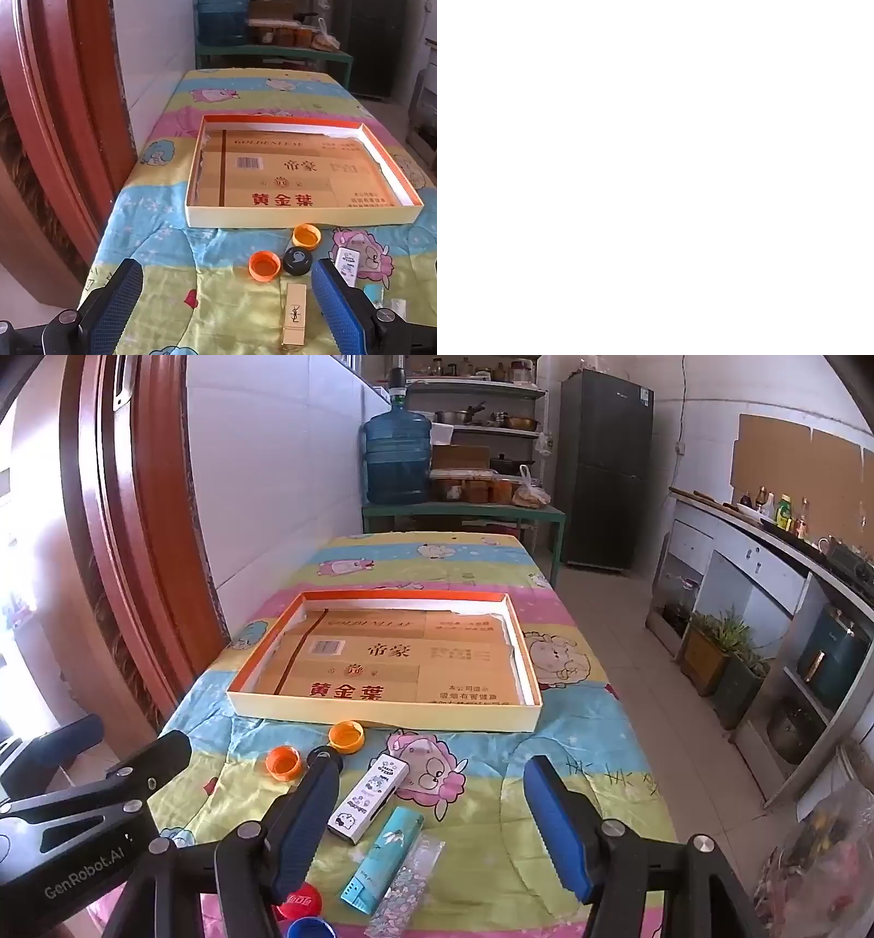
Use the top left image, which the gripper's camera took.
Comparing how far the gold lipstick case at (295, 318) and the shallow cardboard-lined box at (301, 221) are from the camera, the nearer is the gold lipstick case.
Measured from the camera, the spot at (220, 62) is 193.2 cm away.
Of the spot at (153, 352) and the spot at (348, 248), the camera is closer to the spot at (153, 352).
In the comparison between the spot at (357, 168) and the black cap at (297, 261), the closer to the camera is the black cap at (297, 261).
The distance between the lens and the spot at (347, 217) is 27.2 cm.
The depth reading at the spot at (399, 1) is 149.8 cm.
